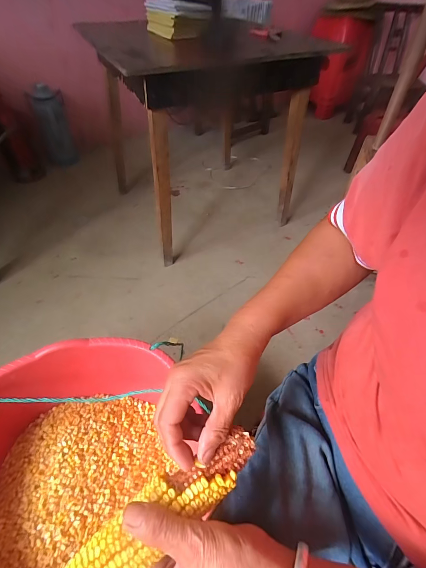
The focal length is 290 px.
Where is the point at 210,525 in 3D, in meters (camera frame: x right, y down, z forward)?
(-0.002, 0.191, 0.228)

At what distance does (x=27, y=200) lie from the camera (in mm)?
1368

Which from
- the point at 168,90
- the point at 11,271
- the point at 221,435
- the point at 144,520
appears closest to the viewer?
the point at 144,520

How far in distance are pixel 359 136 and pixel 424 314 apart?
189.1 centimetres

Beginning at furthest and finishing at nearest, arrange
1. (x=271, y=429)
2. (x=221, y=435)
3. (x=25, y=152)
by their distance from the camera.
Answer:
(x=25, y=152)
(x=271, y=429)
(x=221, y=435)

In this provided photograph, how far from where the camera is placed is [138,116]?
3.498 ft

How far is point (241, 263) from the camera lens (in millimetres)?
1189

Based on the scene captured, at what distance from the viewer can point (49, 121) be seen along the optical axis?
127.8 centimetres

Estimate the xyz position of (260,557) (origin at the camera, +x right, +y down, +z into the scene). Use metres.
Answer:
(0.035, 0.202, 0.211)

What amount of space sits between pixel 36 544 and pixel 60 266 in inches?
33.25

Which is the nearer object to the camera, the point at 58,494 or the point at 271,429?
the point at 271,429

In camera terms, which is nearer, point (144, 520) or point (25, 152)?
point (144, 520)

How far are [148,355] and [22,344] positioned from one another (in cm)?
52.2

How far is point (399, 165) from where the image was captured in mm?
226

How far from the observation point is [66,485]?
1.804ft

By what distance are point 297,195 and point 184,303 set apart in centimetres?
82.5

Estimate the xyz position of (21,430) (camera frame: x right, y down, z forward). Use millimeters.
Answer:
(-425, 326, 636)

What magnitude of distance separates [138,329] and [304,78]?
969 mm

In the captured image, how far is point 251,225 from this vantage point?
1355 mm

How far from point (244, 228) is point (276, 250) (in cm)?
19.3

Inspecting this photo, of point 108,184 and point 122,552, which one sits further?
point 108,184

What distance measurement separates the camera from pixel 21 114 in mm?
1227

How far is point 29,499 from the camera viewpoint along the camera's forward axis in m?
0.534
